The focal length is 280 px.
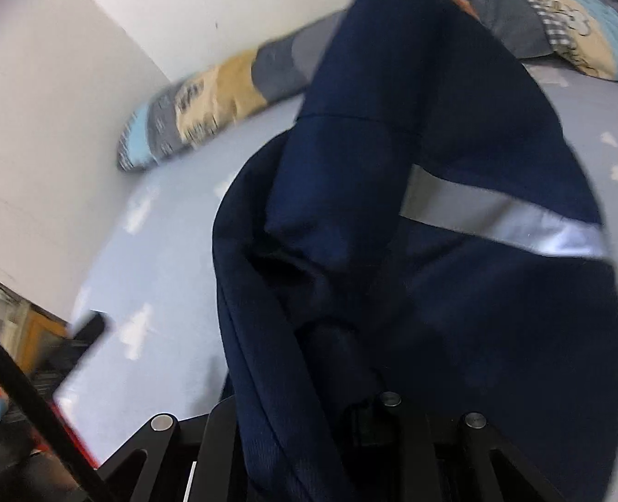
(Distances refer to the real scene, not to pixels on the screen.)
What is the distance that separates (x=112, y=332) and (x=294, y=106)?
0.555 m

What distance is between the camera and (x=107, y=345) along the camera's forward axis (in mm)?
390

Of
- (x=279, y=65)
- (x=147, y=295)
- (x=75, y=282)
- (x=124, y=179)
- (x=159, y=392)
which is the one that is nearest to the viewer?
(x=159, y=392)

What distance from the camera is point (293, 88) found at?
21.23 inches

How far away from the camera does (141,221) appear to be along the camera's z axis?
60.3 centimetres

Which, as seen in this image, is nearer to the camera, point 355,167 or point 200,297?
point 355,167

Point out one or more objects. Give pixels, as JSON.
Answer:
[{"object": "black cable", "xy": [18, 381]}]

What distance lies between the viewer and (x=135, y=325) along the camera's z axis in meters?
0.370

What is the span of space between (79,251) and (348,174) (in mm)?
914

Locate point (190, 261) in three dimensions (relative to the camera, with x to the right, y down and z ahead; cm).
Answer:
(-17.0, 1.3, 38.0)

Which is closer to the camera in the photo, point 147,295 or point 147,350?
point 147,350

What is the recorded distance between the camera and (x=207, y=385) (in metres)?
0.242

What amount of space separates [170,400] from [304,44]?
63.1cm

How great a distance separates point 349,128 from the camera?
12.8 cm

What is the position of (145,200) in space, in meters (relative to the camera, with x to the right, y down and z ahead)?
(-0.447, -0.144, 0.675)

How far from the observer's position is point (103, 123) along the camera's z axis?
74.2cm

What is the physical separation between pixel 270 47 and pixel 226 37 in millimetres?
579

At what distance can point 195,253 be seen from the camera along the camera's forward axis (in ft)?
1.262
